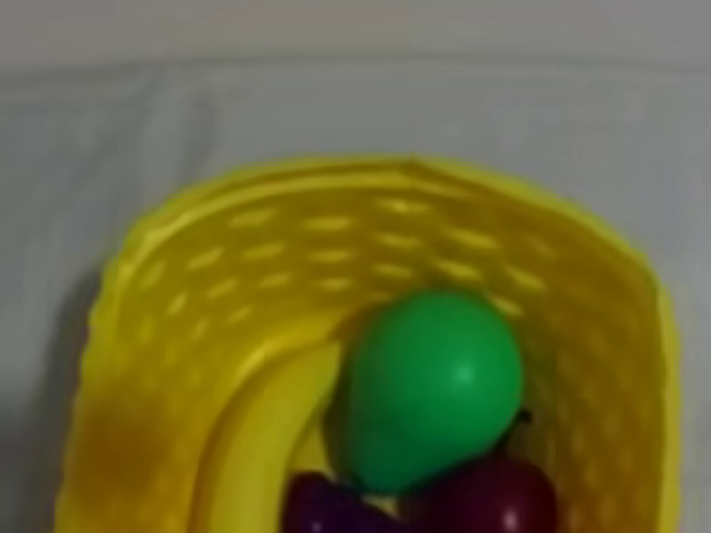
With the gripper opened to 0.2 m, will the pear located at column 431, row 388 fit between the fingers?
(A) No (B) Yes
(B)
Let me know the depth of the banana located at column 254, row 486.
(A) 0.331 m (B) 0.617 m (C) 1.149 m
(A)
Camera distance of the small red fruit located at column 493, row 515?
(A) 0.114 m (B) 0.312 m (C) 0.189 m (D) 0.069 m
(B)
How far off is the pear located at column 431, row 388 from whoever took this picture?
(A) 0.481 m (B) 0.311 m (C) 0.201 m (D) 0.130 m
(B)
